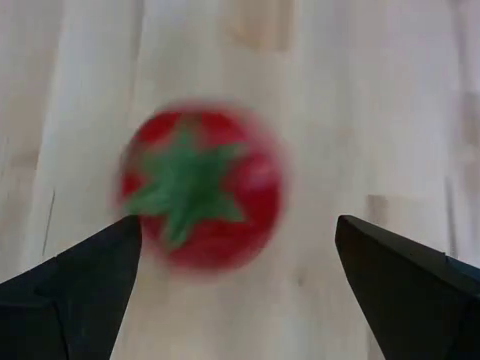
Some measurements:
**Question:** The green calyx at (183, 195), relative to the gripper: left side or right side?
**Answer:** Left.

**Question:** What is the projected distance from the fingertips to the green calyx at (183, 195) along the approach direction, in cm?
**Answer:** About 1.0 cm.

